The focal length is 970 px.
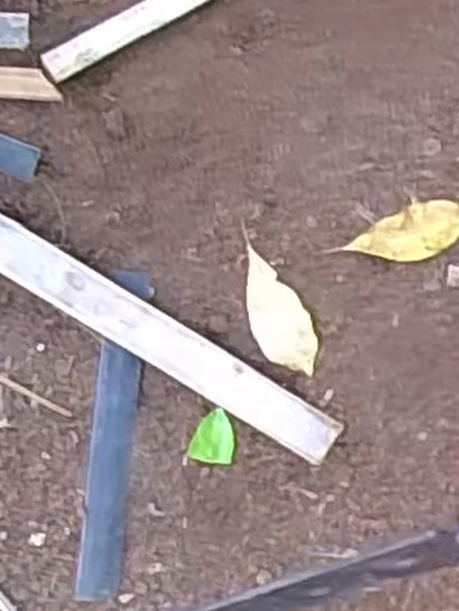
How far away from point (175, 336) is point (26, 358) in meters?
0.111

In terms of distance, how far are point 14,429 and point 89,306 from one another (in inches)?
4.15

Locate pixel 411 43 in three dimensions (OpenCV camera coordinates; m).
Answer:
(0.150, -0.217, 0.835)

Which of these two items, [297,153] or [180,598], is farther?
[297,153]

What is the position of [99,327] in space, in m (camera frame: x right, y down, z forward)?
(-0.095, 0.016, 0.703)

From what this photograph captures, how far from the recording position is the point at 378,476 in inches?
29.52

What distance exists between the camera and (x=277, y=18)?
81.4 cm

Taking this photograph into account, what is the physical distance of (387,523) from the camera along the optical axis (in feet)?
2.433

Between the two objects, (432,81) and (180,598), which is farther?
(432,81)

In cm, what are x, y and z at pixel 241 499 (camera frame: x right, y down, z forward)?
(0.9, 14.7, 73.4)

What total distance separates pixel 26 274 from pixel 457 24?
432mm

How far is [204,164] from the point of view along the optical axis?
0.759 metres

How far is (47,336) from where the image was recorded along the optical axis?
713 mm

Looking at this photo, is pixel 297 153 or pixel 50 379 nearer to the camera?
pixel 50 379

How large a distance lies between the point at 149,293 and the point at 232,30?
233 millimetres

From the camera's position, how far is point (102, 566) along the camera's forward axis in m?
0.703

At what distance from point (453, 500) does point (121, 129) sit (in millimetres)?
377

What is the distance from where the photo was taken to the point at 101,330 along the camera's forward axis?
2.309 ft

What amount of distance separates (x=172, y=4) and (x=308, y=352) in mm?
294

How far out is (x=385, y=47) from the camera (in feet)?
2.710

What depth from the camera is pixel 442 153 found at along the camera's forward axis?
0.815 m
